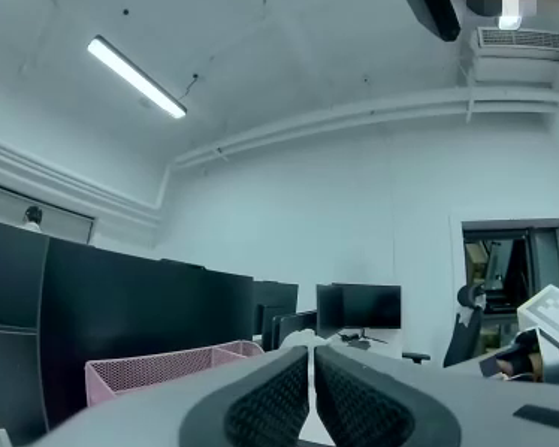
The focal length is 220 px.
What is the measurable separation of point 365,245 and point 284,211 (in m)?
0.94

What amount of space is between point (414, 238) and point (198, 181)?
2.94 meters

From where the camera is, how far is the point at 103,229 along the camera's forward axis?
257.0cm

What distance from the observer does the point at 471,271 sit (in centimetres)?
203.1

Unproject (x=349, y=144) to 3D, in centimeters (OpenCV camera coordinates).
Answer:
(74.2, -87.6, 232.7)

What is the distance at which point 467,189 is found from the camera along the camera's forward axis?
63.24 inches

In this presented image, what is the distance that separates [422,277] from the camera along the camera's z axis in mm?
1581

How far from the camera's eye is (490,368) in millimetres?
130

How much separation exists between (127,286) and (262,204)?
2271 mm

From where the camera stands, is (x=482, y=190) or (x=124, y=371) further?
(x=482, y=190)

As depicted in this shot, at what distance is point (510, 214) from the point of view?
134.8 centimetres

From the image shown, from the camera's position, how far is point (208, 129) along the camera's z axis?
294.0cm

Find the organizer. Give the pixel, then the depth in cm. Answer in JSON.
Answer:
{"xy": [150, 370], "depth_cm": 26.6}

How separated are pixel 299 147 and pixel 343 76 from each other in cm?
92.6

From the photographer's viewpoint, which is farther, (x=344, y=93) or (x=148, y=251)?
(x=148, y=251)

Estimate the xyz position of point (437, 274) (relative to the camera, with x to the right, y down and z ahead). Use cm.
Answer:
(126.5, 40.1, 152.8)

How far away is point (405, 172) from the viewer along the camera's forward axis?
1.93 m

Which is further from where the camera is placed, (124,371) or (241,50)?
(241,50)
